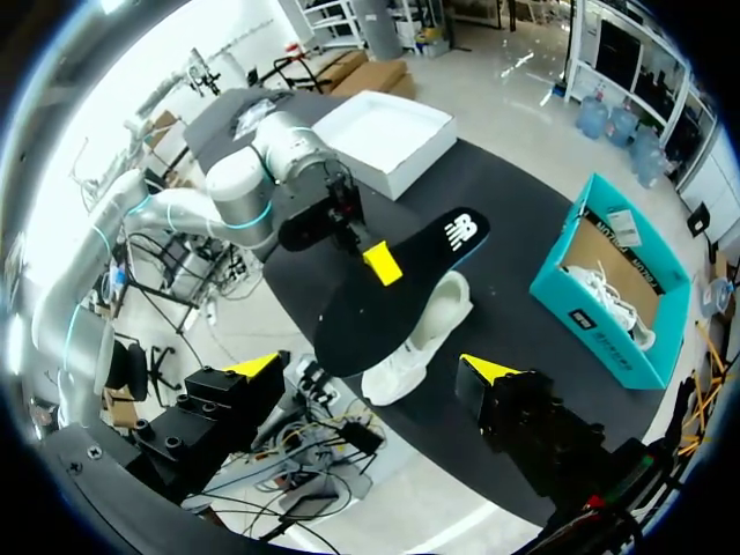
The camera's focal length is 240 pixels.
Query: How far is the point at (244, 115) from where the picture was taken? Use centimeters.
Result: I'd say 107.5 centimeters.
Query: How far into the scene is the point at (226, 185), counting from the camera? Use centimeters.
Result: That's 30.3 centimeters.
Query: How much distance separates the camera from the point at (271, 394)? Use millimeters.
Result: I'd say 91 millimeters.
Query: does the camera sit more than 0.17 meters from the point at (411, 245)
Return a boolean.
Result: True
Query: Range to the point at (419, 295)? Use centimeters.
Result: 23.9 centimeters, roughly.
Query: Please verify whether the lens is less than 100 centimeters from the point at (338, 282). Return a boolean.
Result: True
